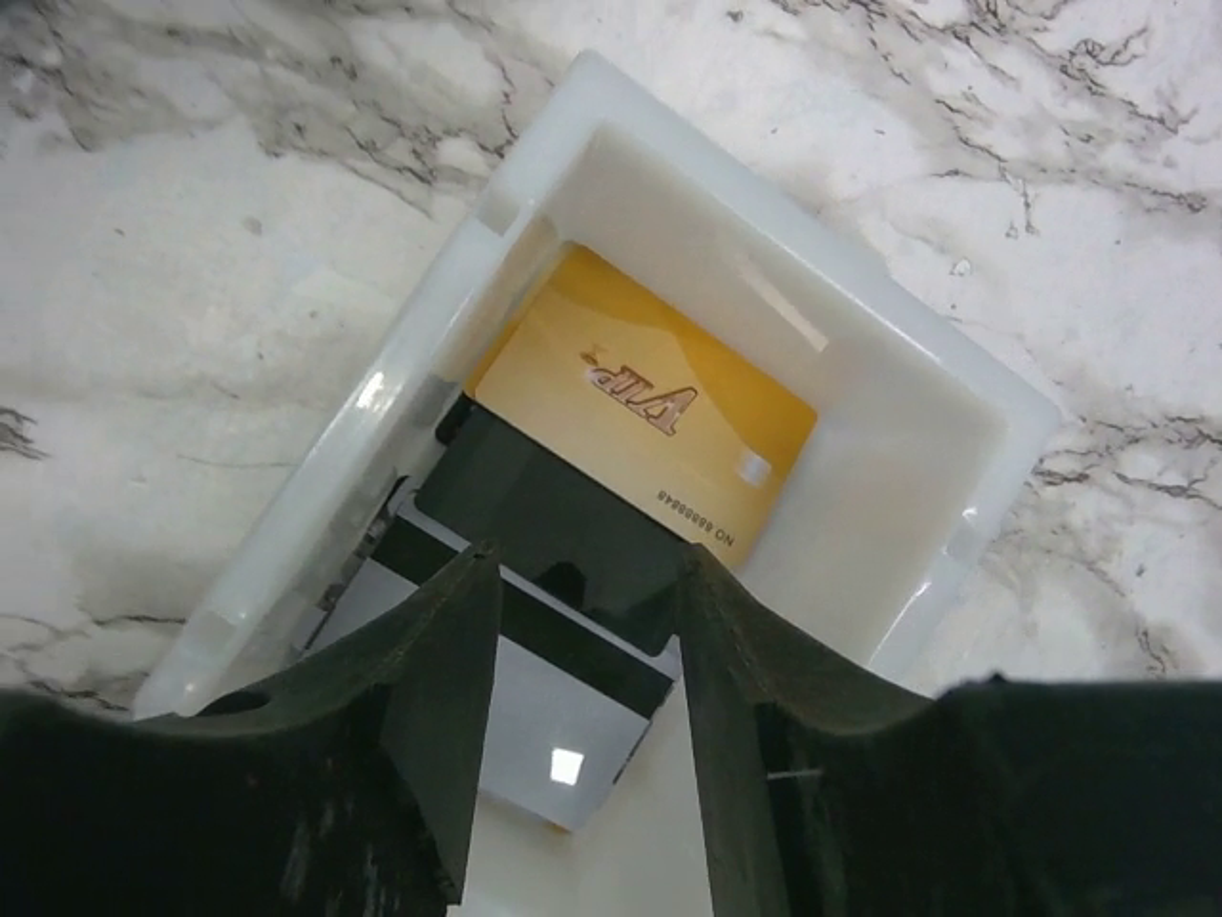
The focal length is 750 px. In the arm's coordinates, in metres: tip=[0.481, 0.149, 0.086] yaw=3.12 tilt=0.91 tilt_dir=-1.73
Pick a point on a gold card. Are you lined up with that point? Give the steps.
Gold card: at (600, 371)
Going straight down, the gripper lands at: (563, 543)
Error right in the picture ≈ 0.011 m
Error up in the picture ≈ 0.046 m
Picture right, in the arm's axes = (cos(yaw), sin(yaw)) = (cos(3.12), sin(3.12)) = (-1.000, 0.022)
Picture up, in the arm's axes = (-sin(yaw), cos(yaw)) = (-0.022, -1.000)
Move = error right * picture right + error up * picture up = 0.011 * (-1.000, 0.022) + 0.046 * (-0.022, -1.000) = (-0.012, -0.046) m
New position = tip + move = (0.481, 0.149) + (-0.012, -0.046) = (0.469, 0.103) m
Distance to move = sqrt((-0.012)^2 + (-0.046)^2) = 0.048 m
Lined up (within 0.02 m)? 0.048 >= 0.02, so no
